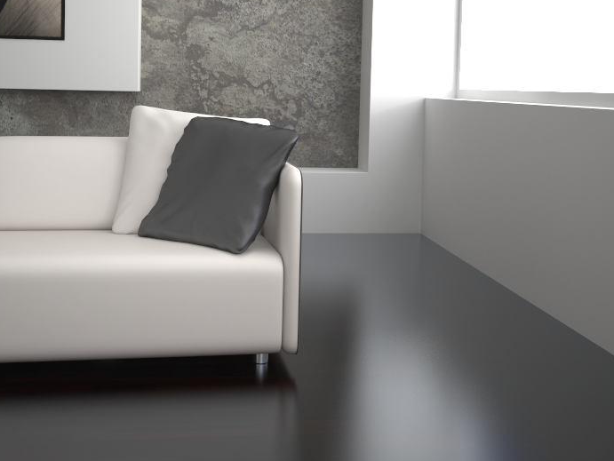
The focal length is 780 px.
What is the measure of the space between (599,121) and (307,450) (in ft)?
5.48

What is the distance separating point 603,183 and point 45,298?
6.52 ft

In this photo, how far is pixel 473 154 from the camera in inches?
164

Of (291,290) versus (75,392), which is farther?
(291,290)

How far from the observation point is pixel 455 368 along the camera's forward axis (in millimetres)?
2718

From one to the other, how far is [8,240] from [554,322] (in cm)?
213

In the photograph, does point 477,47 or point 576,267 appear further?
point 477,47

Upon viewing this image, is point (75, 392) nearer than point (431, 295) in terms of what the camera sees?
Yes

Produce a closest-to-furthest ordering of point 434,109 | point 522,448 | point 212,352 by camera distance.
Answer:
point 522,448 → point 212,352 → point 434,109

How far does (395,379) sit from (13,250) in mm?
1290

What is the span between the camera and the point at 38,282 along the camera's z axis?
2.39 m

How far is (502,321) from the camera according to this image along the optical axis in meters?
3.25

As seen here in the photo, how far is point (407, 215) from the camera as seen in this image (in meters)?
5.07

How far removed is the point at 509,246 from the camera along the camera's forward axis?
12.3 feet

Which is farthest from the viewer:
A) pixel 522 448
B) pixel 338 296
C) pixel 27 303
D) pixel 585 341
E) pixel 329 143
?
pixel 329 143

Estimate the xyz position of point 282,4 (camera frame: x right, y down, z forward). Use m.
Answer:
(-0.16, -1.47, 4.97)

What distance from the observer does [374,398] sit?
2440mm

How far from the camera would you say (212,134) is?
111 inches

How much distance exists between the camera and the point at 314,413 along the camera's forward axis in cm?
232

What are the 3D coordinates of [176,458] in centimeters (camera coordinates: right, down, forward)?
(-33, 56, 202)

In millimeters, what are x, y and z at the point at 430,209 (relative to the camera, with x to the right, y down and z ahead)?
(761, -136, 4888)

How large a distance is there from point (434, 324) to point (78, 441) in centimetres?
156

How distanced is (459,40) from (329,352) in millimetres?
2768
